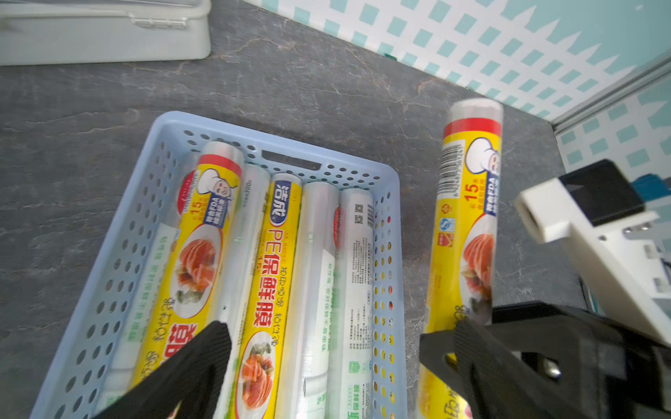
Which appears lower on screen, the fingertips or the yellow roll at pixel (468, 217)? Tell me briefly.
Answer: The fingertips are lower in the picture.
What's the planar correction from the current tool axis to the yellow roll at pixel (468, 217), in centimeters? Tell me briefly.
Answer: Roughly 8.7 cm right and 0.9 cm up.
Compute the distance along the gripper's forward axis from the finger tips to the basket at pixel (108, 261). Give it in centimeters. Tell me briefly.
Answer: The basket at pixel (108, 261) is 7.4 cm ahead.
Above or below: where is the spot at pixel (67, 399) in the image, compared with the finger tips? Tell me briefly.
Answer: The spot at pixel (67, 399) appears below the finger tips in the image.
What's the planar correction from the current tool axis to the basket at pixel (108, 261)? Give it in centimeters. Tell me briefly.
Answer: Go 17.0 cm left and 2.6 cm down.
